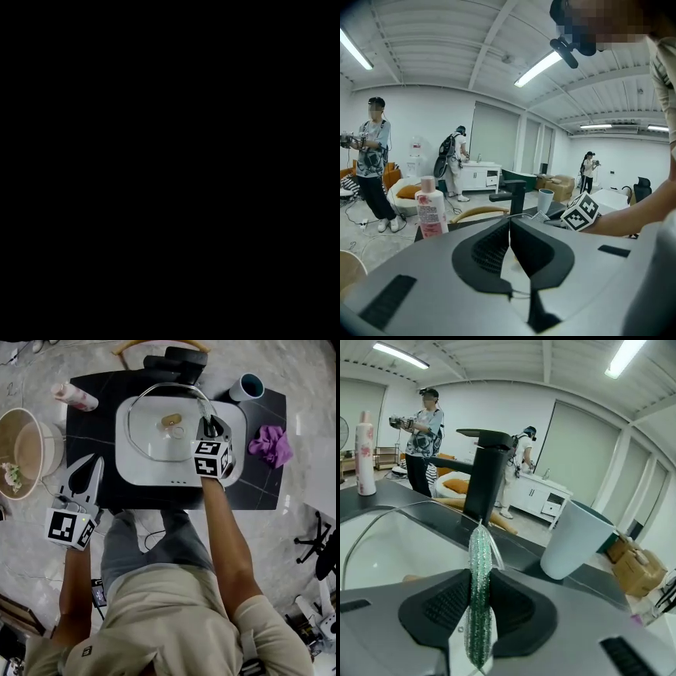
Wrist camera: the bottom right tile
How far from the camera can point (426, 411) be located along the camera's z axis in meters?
0.981

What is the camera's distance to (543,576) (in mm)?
187

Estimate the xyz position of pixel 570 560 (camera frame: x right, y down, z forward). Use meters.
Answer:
(0.101, 0.079, 0.169)

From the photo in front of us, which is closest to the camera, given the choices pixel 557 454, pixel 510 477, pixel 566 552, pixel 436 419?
pixel 566 552

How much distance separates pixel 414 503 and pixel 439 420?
4.760 feet

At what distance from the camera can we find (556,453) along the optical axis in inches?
90.44

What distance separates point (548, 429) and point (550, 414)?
29.7 centimetres

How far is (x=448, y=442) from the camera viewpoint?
2531mm

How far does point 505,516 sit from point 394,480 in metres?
2.591

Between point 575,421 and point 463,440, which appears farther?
point 463,440

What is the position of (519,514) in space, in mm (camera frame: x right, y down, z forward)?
(231, 121, 2325)

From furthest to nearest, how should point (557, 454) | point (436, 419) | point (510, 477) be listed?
point (557, 454), point (510, 477), point (436, 419)

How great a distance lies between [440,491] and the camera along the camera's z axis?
1.694 m

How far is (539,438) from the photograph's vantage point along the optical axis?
2.221 metres

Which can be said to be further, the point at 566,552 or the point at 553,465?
the point at 553,465

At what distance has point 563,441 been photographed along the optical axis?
2.191 meters

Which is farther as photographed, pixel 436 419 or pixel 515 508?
pixel 515 508

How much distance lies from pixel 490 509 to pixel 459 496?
1659 millimetres

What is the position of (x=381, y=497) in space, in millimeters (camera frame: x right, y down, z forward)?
(-319, -33, 193)

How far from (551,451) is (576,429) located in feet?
2.350

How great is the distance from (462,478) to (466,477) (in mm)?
100

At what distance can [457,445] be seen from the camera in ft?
8.299

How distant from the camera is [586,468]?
226.1 cm
